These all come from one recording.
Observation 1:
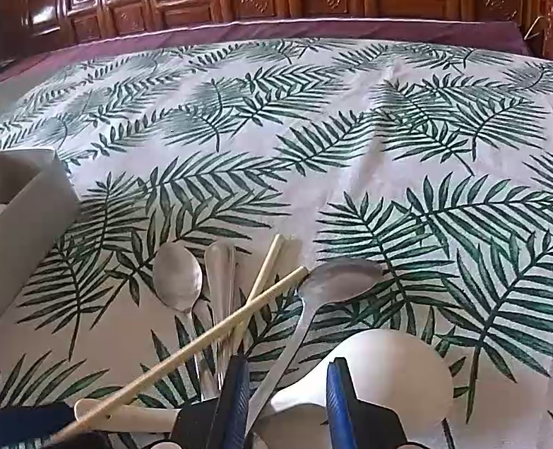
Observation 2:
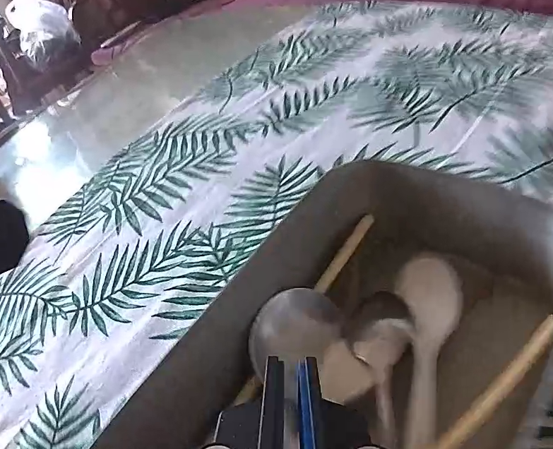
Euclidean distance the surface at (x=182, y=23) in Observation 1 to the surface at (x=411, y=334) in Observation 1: 137.6 centimeters
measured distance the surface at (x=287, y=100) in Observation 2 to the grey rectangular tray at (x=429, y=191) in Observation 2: 23.1 centimeters
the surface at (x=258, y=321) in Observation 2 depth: 17.9 centimeters
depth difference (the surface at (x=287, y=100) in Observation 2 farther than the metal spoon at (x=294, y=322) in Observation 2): 21.4 centimeters
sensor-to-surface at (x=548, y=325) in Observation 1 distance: 18.9 centimeters
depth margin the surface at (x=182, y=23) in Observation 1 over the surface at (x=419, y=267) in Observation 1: 107.6 centimeters
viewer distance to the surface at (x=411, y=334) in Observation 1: 20.2 centimeters
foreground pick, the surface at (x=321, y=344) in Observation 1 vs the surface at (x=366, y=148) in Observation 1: the surface at (x=321, y=344) in Observation 1
